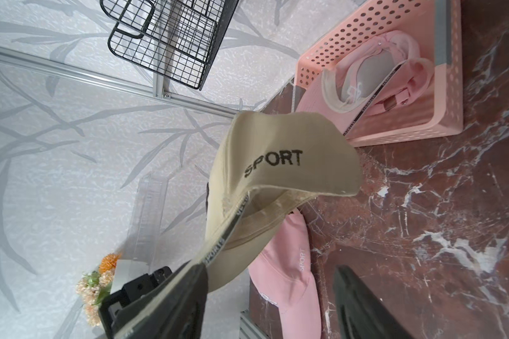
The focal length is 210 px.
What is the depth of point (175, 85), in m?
0.772
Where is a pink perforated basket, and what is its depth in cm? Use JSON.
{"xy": [415, 5], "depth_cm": 32.4}
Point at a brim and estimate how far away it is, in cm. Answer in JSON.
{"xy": [301, 318], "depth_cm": 45.4}
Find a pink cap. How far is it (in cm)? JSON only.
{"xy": [282, 277], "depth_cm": 43.8}
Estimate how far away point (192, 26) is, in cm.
54.2
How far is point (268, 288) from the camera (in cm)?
45.4
